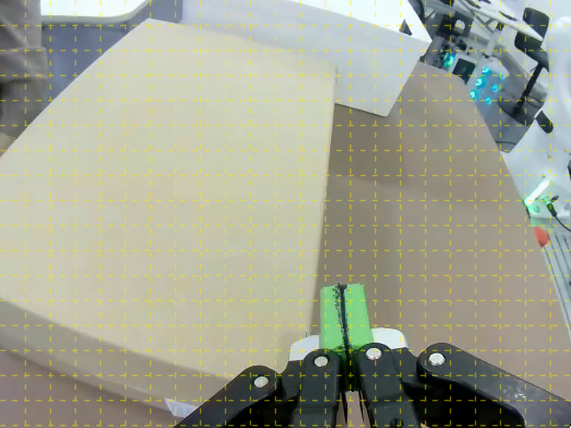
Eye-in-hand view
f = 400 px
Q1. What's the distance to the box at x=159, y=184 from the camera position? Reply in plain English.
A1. The depth at the box at x=159, y=184 is 23.7 cm.

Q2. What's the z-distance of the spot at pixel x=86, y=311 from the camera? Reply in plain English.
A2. The distance from the camera to the spot at pixel x=86, y=311 is 17.2 cm.

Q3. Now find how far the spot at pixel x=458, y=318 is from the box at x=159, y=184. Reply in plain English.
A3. A string stretched from the box at x=159, y=184 to the spot at pixel x=458, y=318 would measure 31.7 cm.

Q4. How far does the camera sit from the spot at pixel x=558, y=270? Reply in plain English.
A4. From the viewpoint of this photo, the spot at pixel x=558, y=270 is 65.4 cm away.

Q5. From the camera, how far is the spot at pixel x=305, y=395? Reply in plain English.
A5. Along the camera's viewing axis, the spot at pixel x=305, y=395 is 9.4 cm out.

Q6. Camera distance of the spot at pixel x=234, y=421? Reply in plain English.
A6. Judging by eye, the spot at pixel x=234, y=421 is 8.8 cm from the camera.

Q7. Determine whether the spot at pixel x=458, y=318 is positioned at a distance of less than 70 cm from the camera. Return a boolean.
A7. true

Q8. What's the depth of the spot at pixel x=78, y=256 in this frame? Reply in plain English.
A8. The spot at pixel x=78, y=256 has a depth from the camera of 18.9 cm.

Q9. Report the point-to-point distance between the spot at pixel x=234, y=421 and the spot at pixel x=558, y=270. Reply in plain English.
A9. The straight-line distance between the spot at pixel x=234, y=421 and the spot at pixel x=558, y=270 is 79.3 cm.

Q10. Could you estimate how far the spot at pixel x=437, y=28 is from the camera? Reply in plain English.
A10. The spot at pixel x=437, y=28 has a depth from the camera of 249.5 cm.

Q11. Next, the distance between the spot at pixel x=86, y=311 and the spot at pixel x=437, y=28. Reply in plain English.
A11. The vector from the spot at pixel x=86, y=311 to the spot at pixel x=437, y=28 has a length of 295.2 cm.

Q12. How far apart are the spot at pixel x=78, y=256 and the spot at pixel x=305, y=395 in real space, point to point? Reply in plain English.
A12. As the crow flies, the spot at pixel x=78, y=256 to the spot at pixel x=305, y=395 is 15.1 cm.

